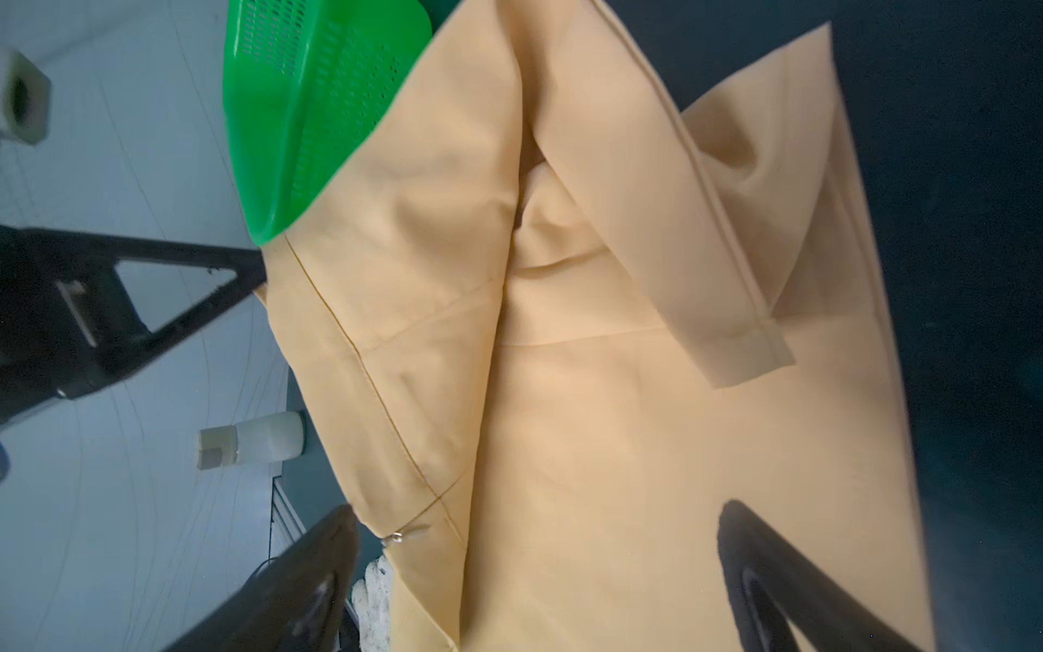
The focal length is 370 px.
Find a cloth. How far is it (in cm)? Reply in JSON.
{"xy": [581, 322], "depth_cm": 18.2}
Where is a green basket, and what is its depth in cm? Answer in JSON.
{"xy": [320, 60], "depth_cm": 25.1}
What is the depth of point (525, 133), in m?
0.18
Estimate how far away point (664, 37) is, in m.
0.18
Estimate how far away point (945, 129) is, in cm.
11.5
